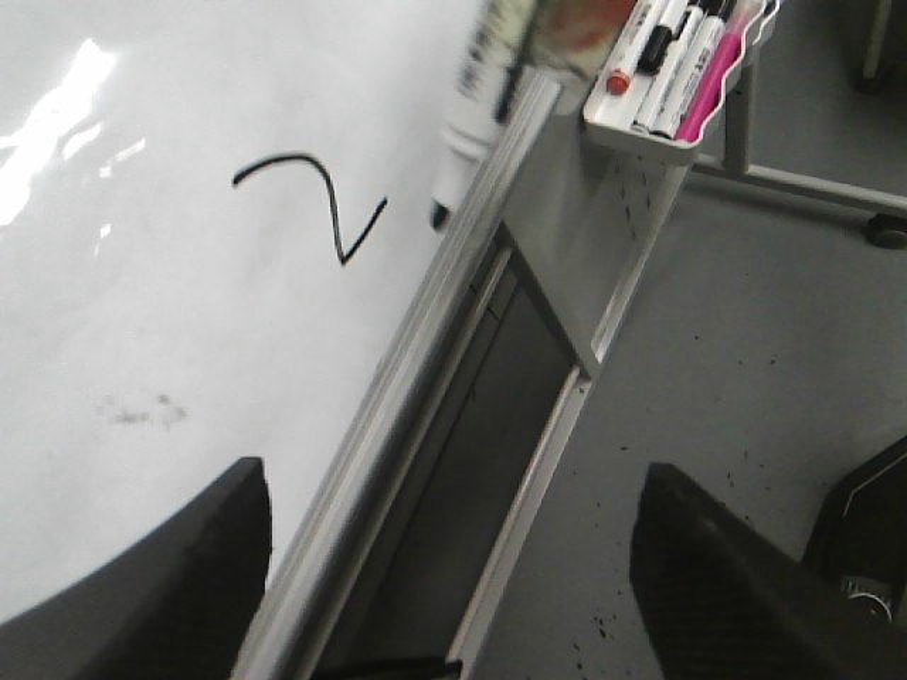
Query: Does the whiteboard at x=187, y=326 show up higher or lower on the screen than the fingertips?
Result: higher
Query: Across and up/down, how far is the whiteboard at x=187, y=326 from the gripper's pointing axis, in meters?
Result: left: 0.100 m / down: 0.028 m
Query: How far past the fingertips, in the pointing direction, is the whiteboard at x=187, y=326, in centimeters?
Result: 15.4 cm
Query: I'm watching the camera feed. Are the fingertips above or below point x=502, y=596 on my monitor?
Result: above
